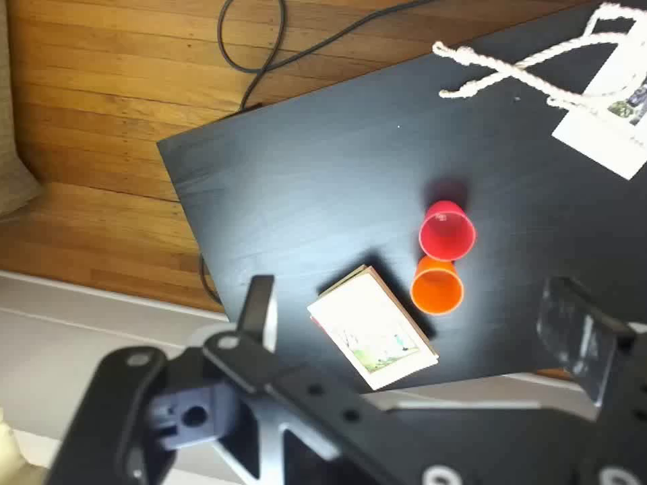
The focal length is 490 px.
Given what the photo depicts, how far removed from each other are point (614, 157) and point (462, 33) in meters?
0.613

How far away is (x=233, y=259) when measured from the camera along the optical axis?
0.874 meters

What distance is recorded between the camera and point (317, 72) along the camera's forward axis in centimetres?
127.0

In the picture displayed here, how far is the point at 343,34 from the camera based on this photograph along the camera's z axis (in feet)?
4.004

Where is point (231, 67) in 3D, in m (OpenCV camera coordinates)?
(-0.239, -0.454, 1.280)

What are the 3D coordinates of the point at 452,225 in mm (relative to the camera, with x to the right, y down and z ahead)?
(200, -27, 771)

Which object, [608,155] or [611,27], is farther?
[608,155]

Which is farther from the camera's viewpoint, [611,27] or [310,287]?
[310,287]

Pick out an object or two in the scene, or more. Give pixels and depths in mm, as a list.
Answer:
- orange cup [437, 289]: 772 mm
- black table [284, 202]: 816 mm
- red cup [447, 232]: 776 mm

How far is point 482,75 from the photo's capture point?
27.21 inches

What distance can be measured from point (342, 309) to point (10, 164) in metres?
1.033

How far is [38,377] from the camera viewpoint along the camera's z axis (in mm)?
1133

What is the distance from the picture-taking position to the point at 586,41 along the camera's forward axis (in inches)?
25.48

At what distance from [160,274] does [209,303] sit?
182 mm

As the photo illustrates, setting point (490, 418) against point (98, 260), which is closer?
point (490, 418)

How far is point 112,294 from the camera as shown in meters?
1.539

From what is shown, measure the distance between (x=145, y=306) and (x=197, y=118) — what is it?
23.28 inches

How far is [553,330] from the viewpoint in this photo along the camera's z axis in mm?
153
